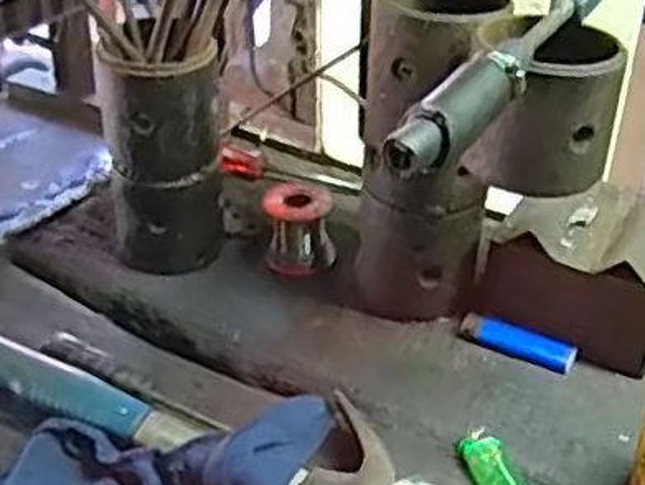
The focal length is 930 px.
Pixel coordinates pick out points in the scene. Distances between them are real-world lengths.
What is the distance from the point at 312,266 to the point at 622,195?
0.242 metres

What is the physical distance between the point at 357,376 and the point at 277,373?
0.191ft

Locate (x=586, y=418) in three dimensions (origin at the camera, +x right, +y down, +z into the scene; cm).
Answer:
(16.9, 11.3, 58.9)

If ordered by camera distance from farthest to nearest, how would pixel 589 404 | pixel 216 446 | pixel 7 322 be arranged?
pixel 7 322 → pixel 589 404 → pixel 216 446

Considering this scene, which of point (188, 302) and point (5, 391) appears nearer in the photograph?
point (5, 391)

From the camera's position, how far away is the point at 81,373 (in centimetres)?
58.2

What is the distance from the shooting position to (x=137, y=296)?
712 mm

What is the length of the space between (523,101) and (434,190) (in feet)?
0.399

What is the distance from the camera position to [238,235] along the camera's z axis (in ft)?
2.493

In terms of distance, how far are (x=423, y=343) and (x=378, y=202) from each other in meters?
0.105

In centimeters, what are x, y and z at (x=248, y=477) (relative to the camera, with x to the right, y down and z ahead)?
(-4.1, 13.0, 52.4)

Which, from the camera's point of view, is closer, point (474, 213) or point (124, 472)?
point (124, 472)

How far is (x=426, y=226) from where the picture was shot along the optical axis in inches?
24.50

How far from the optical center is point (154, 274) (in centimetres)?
72.7

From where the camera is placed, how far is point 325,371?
0.630 m

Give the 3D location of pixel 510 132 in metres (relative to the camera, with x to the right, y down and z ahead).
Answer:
(0.105, -0.061, 0.511)

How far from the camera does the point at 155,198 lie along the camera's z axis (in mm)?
680

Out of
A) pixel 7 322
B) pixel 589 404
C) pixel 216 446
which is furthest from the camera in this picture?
pixel 7 322

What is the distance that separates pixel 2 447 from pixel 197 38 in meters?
0.292

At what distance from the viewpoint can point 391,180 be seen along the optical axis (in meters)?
0.617

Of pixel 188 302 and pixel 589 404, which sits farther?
pixel 188 302

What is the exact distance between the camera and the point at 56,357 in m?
0.614

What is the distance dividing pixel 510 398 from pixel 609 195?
17.8cm
